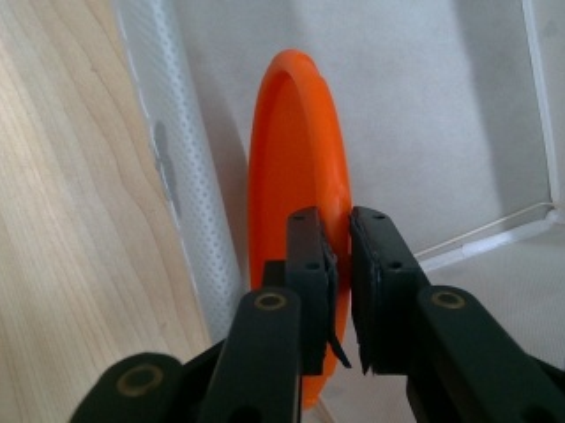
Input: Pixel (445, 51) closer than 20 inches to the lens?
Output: Yes
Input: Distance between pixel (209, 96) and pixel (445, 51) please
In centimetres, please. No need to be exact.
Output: Around 17 centimetres.
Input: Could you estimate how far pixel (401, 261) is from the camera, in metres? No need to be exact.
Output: Its depth is about 0.08 metres.
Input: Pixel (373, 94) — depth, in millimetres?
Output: I'd say 266 millimetres.
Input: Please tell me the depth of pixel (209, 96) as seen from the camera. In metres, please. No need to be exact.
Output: Estimated at 0.25 metres.
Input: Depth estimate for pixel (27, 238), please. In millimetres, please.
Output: 239 millimetres or so.
